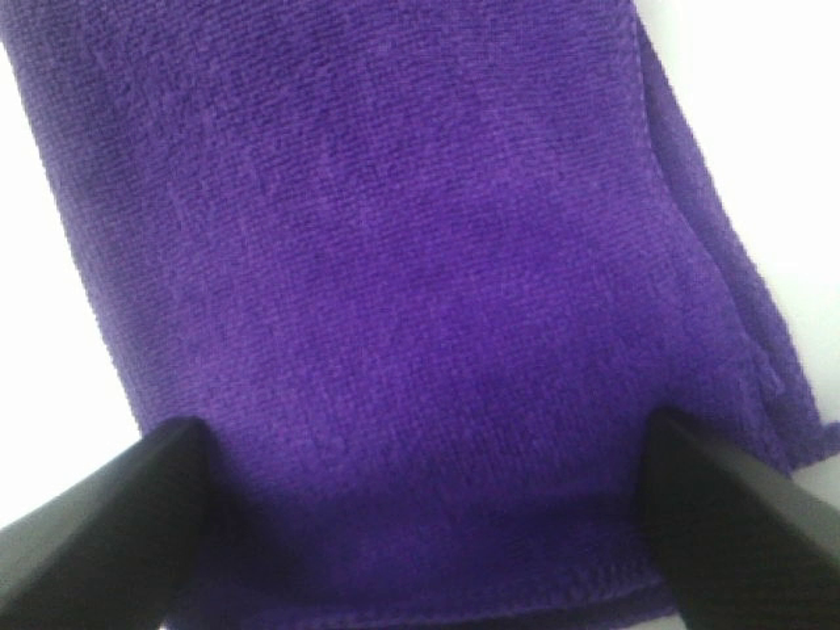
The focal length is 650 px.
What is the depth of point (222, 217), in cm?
10.8
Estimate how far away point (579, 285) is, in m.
0.108
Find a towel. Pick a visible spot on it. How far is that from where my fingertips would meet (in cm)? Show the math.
Where the fingertips would meet: at (421, 463), depth ≈ 12.0 cm
Towel: at (394, 289), depth ≈ 10.8 cm
Ahead = object depth - fingertip depth = 10.8 - 12.0 = -1.2 cm
Right of the fingertips ≈ -0.4 cm
Down from the fingertips ≈ -3.2 cm
Straight-line distance = √(ahead² + right² + down²) = √((-1.2)² + (-0.4)² + (-3.2)²) = 3.4 cm
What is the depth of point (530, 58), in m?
0.110
